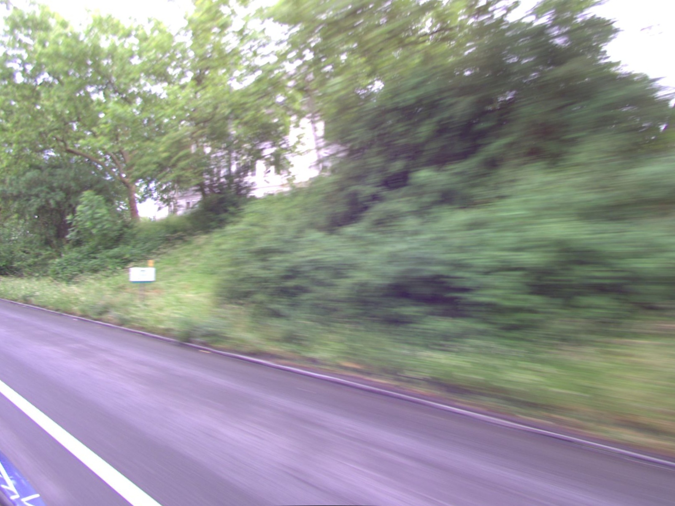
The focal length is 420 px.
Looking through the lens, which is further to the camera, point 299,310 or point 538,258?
point 299,310

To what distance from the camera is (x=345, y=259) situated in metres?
6.89

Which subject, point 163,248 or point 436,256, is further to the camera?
point 163,248

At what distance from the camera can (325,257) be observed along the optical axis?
7.43m

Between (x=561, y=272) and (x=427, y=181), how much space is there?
11.3 ft

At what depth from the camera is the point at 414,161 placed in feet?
30.5

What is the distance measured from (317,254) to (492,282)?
3.36 meters

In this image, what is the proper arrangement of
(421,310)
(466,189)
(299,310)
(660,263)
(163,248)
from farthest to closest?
(163,248) → (466,189) → (299,310) → (421,310) → (660,263)

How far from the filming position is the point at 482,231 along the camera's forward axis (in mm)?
6142

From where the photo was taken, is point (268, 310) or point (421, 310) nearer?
point (421, 310)

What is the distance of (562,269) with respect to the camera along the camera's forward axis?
5111mm

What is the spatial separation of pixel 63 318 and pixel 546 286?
13.5m

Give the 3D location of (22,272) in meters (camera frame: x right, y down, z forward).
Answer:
(-15.68, 0.96, 20.70)

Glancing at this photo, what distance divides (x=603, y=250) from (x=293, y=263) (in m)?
4.43

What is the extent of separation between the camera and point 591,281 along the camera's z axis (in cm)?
504

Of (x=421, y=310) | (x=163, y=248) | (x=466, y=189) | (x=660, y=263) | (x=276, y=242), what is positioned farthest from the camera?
(x=163, y=248)

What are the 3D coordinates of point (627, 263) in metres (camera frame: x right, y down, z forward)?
(3.29, 0.12, 4.84)

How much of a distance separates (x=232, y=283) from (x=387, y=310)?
443cm

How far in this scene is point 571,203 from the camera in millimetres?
5269

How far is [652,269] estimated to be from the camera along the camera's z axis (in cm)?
467

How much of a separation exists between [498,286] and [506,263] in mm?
303

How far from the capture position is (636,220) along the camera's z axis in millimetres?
5356

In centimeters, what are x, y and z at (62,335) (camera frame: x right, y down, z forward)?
(-633, 184, 958)
